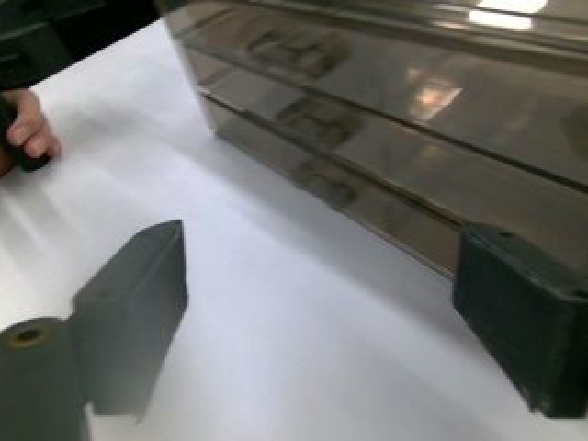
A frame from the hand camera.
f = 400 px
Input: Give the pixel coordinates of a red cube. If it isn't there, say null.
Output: null
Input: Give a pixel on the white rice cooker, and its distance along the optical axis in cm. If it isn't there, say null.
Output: null
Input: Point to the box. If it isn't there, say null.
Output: (449, 120)
